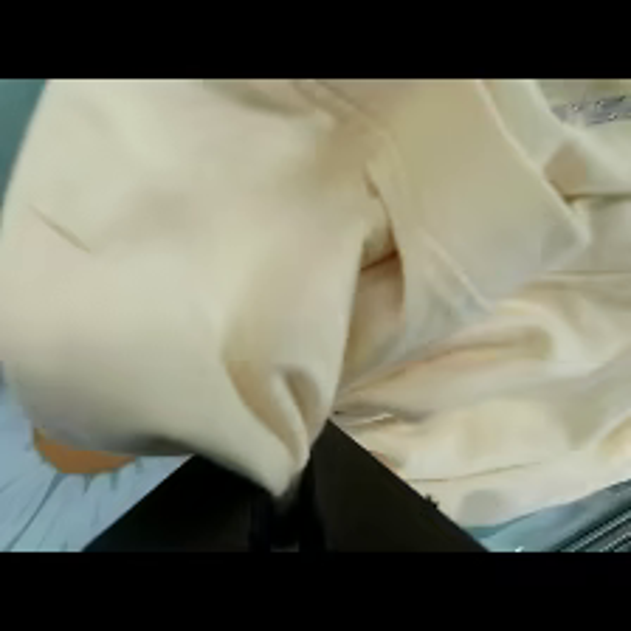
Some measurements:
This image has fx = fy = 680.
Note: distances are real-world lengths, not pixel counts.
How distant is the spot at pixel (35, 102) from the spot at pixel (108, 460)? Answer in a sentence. Taking depth into account, the spot at pixel (108, 460) and the spot at pixel (35, 102) are 0.09 metres apart.
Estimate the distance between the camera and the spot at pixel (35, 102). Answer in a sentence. The z-distance from the camera to the spot at pixel (35, 102) is 0.12 metres.
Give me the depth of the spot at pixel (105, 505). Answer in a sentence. The spot at pixel (105, 505) is at a depth of 0.18 metres.
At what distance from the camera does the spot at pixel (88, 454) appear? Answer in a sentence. The distance between the lens and the spot at pixel (88, 454) is 0.17 metres.
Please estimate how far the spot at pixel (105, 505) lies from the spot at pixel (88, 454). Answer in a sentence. As the crow flies, the spot at pixel (105, 505) to the spot at pixel (88, 454) is 0.02 metres.
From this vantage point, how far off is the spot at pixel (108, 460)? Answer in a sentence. The distance between the lens and the spot at pixel (108, 460) is 0.18 metres.
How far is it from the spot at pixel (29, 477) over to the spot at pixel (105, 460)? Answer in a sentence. The distance separating the spot at pixel (29, 477) and the spot at pixel (105, 460) is roughly 0.02 metres.
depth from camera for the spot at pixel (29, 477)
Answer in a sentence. The distance from the camera to the spot at pixel (29, 477) is 0.16 metres.
